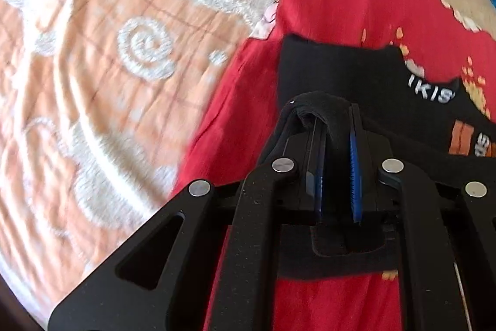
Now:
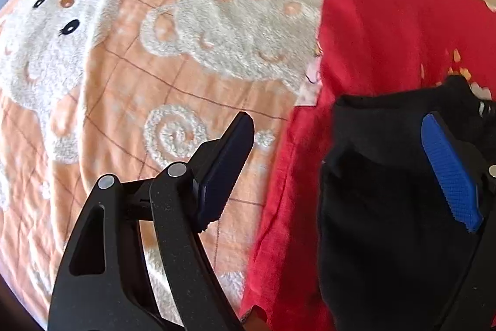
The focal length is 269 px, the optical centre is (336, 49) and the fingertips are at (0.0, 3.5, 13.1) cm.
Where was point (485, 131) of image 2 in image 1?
[415, 100]
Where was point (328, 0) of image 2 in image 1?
out of view
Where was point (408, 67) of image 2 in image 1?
[352, 28]
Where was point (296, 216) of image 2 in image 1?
[232, 121]
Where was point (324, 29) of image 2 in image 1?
out of view
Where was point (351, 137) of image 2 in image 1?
[291, 67]
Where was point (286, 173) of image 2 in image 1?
[230, 86]
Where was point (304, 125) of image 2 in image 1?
[253, 51]
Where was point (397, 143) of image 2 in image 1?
[330, 83]
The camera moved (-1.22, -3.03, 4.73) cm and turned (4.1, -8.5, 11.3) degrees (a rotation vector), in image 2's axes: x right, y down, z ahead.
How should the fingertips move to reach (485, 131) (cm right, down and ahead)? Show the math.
In image 1: (415, 100)
Lens distortion: too large to triangulate
Estimated depth ≈ 25.5 cm
Right of the camera ≈ 16.5 cm
Down from the camera ≈ 9.1 cm
From the fingertips = (right, down, depth) - fingertips = (16.5, 9.1, 25.5) - (0.0, 3.5, 13.1) = (16.5, 5.6, 12.4) cm
Would the fingertips close on that exact spot? no
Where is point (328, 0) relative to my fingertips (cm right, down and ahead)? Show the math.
In image 1: out of view, so can't triangulate
Estimated depth ≈ 32.7 cm
Right of the camera = (x - centre x) · depth / focal length = (328 - 336) · 32.7 / 269 = -1.0 cm
Down from the camera = (y - centre y) · depth / focal length = (0 - 49) · 32.7 / 269 = -6.0 cm
From the fingertips = (right, down, depth) - fingertips = (-1.0, -6.0, 32.7) - (0.0, 3.5, 13.1) = (-1.0, -9.5, 19.6) cm
Would the fingertips close on that exact spot? no
